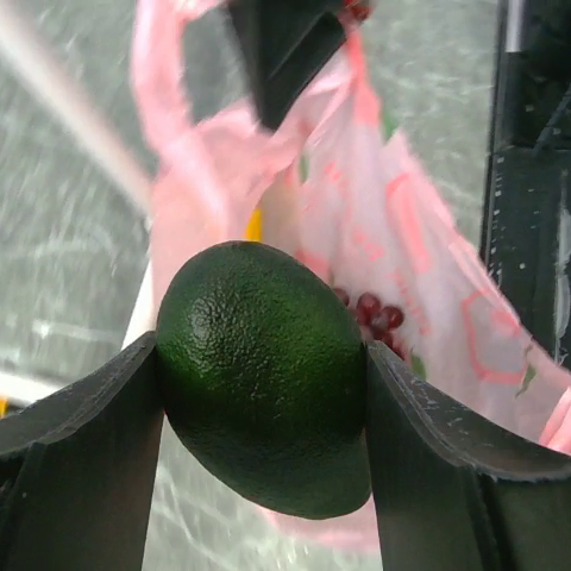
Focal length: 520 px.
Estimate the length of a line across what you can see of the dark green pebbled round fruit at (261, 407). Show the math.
Actual size ≈ 7.3 cm
Edge pixels: (257, 243), (265, 507)
Size in pixels = √((265 - 257)² + (507 - 243)²) = 264 px
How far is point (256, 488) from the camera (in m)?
0.137
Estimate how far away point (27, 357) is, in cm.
51.4
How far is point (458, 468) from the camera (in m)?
0.063
